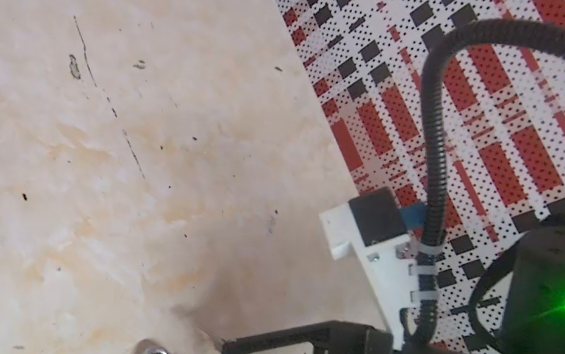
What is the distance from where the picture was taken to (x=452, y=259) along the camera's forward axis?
2.301 feet

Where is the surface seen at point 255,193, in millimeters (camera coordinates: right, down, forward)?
(-30, 17, 508)

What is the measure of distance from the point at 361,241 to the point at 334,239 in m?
0.015

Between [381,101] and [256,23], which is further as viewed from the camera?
[381,101]

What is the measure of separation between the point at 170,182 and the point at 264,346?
0.520 ft

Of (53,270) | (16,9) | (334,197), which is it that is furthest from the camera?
(334,197)

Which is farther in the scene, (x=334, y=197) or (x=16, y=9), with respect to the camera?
(x=334, y=197)

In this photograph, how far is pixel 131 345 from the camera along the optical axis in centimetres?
32.0

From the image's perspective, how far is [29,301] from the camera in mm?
273

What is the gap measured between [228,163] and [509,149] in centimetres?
33.9

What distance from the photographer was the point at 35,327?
0.883ft

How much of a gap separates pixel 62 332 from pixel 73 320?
0.037 ft

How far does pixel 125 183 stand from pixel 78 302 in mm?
106

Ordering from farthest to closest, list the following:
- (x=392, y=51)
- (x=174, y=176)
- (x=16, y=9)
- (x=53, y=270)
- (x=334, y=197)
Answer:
(x=392, y=51) > (x=334, y=197) > (x=174, y=176) > (x=16, y=9) > (x=53, y=270)

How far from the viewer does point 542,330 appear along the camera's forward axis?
0.275 metres

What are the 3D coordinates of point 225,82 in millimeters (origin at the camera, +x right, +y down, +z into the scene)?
(-65, -92, 551)

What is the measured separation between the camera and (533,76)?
0.652m

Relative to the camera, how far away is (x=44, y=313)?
27.7 centimetres

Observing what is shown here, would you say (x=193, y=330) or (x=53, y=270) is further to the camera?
(x=193, y=330)

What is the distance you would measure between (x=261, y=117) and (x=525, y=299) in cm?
34.6

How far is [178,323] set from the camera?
0.362 metres

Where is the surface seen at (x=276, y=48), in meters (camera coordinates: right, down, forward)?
(-0.016, -0.147, 0.671)

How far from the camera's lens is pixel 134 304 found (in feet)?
1.103
